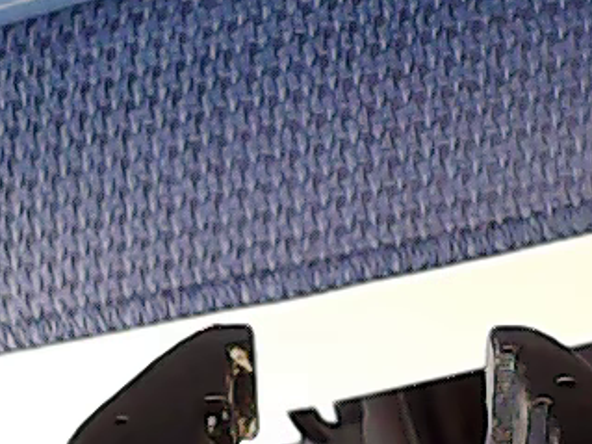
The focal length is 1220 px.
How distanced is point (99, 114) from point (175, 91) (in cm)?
1.6

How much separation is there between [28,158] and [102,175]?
16 mm

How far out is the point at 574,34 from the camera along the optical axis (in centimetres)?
23.0

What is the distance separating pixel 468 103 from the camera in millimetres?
235

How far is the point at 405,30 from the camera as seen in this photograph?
23.4 centimetres

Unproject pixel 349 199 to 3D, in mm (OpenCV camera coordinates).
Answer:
(11, -4, 241)

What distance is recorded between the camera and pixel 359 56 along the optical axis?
0.775 feet

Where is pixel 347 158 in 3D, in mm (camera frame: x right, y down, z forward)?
(10, -12, 239)

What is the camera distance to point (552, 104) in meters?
0.233

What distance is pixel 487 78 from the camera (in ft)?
0.767

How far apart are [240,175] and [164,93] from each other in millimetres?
22

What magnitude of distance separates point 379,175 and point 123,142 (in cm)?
5.2

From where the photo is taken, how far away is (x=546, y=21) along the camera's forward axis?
23.1cm

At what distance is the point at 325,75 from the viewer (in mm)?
238

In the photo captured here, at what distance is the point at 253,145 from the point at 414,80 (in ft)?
0.113

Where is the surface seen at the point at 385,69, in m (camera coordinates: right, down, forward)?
(0.017, -0.030, 0.236)

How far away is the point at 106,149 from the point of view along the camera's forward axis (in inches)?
9.67
